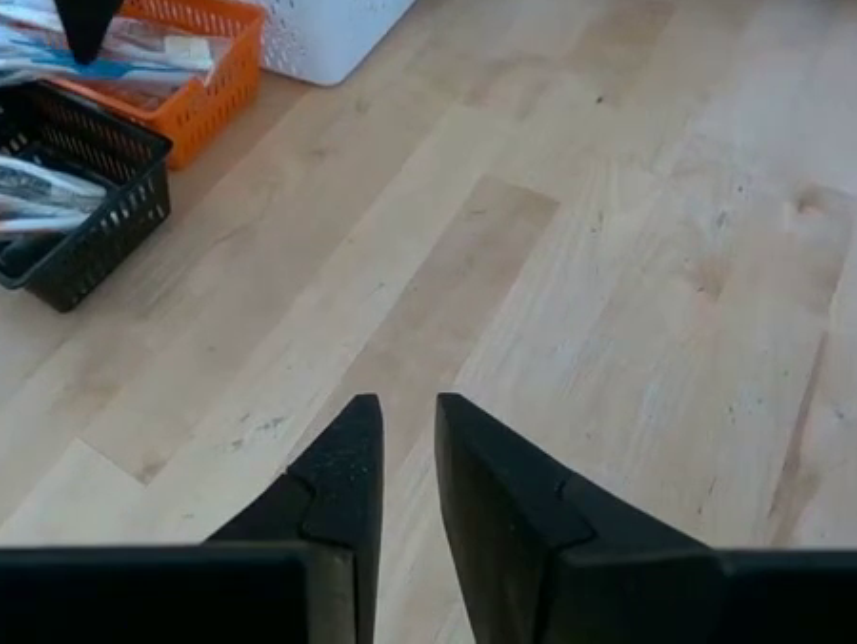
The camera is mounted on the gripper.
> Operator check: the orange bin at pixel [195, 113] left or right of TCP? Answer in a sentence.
Compared with the jaws, the orange bin at pixel [195, 113] is off to the left.
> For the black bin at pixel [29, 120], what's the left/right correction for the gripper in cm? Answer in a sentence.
In the left-right direction, the black bin at pixel [29, 120] is displaced from the claw by 21.9 centimeters left.
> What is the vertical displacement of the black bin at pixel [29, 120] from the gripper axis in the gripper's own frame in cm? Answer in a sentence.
In the wrist camera image, the vertical offset of the black bin at pixel [29, 120] from the gripper's pointing line is 3.3 centimeters up.
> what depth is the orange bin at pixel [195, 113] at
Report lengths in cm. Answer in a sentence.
The orange bin at pixel [195, 113] sits 36.9 centimeters from the camera.
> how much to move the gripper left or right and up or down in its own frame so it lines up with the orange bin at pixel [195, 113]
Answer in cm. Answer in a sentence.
Aligning the claw with the orange bin at pixel [195, 113] in the tool frame takes 10.2 centimeters left and 3.9 centimeters up.
